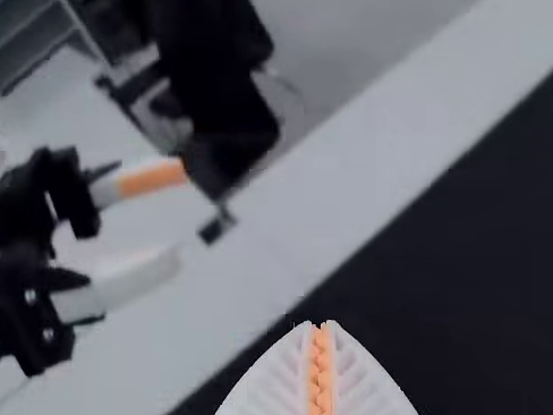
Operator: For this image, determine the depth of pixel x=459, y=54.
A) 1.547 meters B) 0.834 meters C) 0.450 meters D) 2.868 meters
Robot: B
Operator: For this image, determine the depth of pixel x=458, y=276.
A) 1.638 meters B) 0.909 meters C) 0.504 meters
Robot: C
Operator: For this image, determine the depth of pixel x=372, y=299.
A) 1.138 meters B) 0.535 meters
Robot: B
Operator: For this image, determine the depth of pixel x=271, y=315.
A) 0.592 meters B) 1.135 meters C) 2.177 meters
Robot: A
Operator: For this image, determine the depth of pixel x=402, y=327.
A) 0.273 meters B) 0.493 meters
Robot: B
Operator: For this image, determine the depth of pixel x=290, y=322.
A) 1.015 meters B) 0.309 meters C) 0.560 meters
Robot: C
